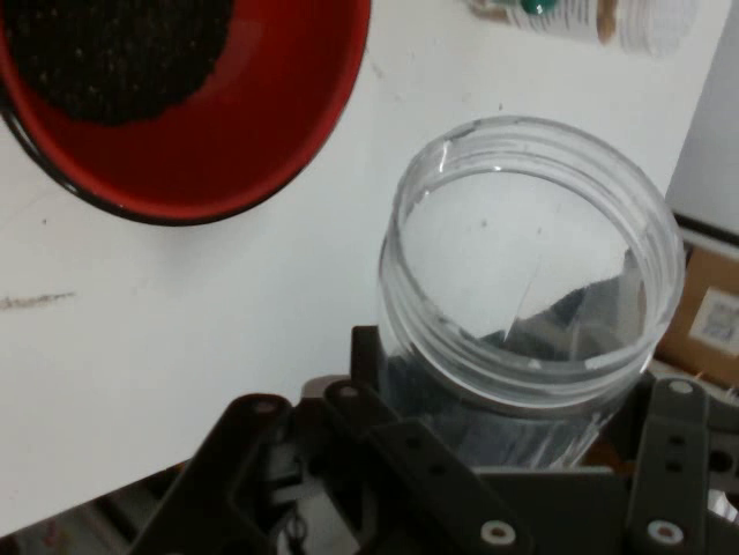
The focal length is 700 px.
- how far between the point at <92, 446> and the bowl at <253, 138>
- Around 17.8 centimetres.
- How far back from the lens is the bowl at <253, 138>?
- The bowl at <253, 138> sits about 29.9 centimetres away.
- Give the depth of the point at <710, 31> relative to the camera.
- I'd estimate 73.4 centimetres.
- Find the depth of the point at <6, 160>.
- About 26.9 centimetres from the camera.
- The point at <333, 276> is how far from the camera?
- Approximately 43.8 centimetres.
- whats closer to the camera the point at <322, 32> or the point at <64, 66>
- The point at <64, 66> sits closer.
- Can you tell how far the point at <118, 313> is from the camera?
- Its depth is about 33.3 centimetres.
